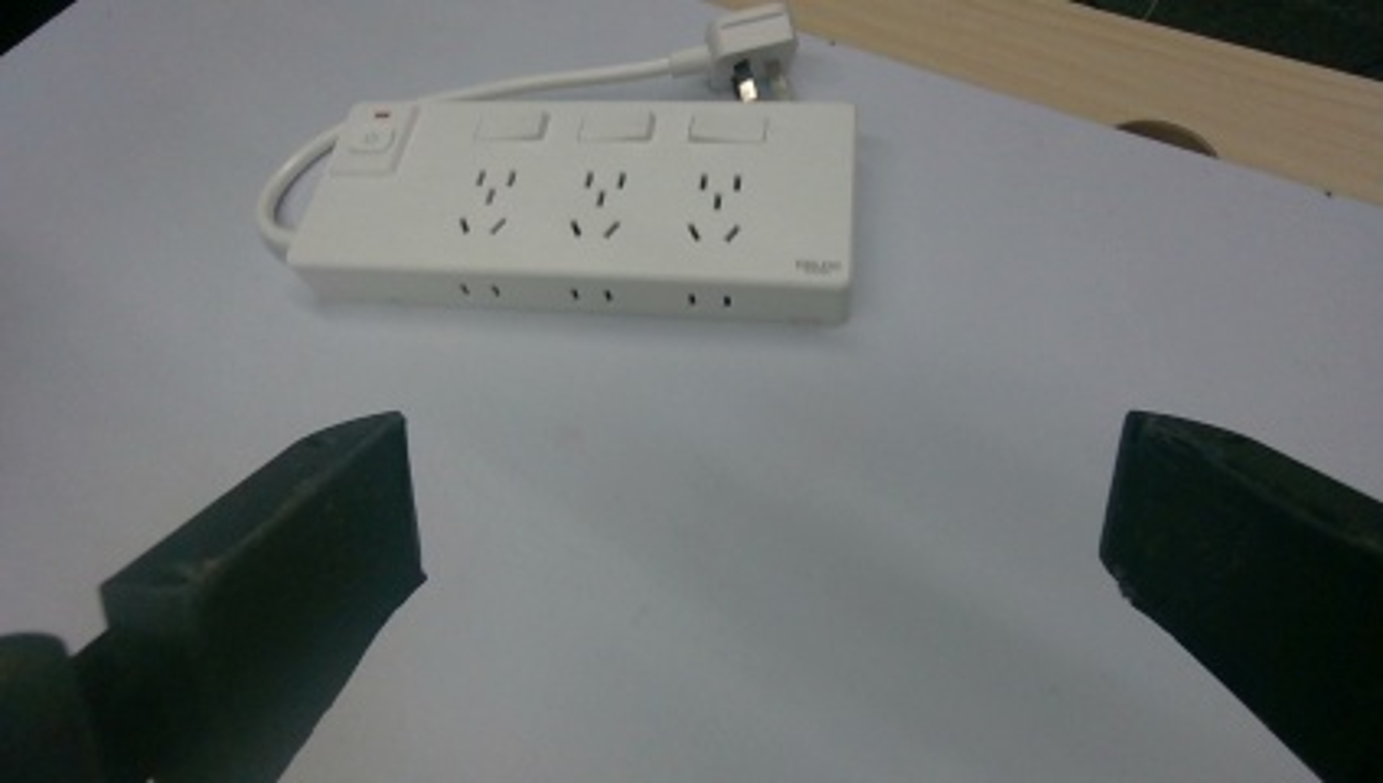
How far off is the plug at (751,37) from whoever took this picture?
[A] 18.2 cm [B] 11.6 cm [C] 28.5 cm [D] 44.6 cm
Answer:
[C]
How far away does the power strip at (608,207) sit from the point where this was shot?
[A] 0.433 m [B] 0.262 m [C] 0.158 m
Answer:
[B]
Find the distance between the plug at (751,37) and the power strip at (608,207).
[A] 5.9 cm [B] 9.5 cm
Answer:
[B]
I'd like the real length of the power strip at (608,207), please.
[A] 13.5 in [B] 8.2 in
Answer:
[B]
